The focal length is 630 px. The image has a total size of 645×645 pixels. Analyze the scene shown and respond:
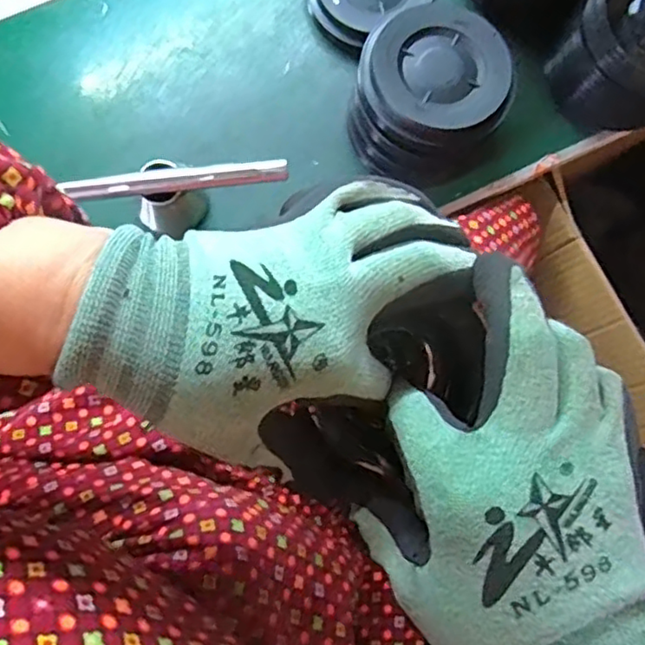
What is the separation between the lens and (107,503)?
366 mm

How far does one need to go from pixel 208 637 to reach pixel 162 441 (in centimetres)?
14.4

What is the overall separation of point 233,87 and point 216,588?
16.52 inches

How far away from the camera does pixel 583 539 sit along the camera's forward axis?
0.688 ft

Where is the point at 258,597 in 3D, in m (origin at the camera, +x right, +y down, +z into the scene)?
(-0.033, 0.141, 0.337)

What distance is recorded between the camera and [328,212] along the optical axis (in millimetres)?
248

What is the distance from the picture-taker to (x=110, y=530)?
1.186 feet

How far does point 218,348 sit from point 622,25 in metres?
0.436

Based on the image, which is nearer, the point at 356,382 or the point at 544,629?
the point at 544,629

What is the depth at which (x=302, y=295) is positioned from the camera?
222mm

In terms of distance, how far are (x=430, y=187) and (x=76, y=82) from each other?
1.083 feet

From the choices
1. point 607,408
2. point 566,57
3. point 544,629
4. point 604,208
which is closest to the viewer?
point 544,629

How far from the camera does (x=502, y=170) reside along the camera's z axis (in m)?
0.553

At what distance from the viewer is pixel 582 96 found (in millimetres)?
538

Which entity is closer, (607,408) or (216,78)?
(607,408)

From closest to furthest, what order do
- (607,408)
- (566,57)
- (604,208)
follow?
1. (607,408)
2. (566,57)
3. (604,208)

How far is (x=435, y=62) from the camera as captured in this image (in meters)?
0.481

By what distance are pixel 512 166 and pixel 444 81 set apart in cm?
11.6

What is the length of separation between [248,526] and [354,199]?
0.198 metres

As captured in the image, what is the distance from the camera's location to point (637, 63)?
476 mm

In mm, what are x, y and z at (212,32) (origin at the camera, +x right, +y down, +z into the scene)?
(-101, -267, 563)

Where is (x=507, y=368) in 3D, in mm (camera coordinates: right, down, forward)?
(65, 16, 221)

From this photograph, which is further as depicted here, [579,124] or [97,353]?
[579,124]
